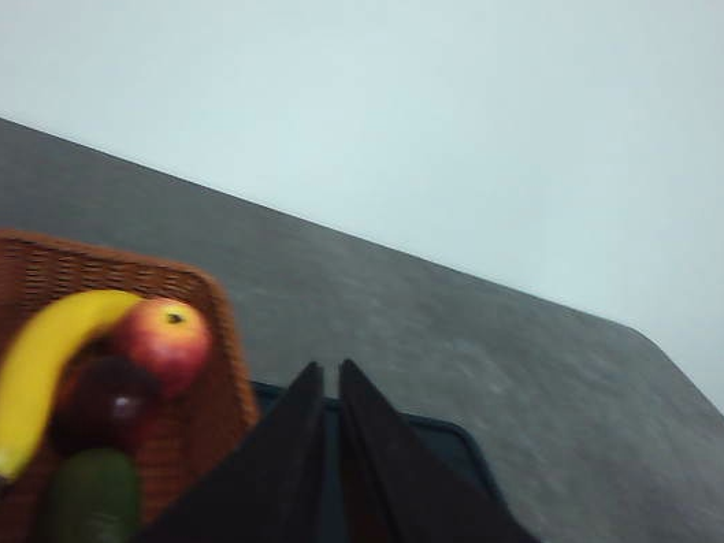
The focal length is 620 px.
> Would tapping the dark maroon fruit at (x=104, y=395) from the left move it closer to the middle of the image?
yes
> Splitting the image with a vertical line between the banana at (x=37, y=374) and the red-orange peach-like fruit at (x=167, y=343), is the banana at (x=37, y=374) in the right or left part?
left
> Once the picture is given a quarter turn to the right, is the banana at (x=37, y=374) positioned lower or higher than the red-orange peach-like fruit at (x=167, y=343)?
higher
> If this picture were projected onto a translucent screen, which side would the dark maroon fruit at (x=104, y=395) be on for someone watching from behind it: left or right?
right
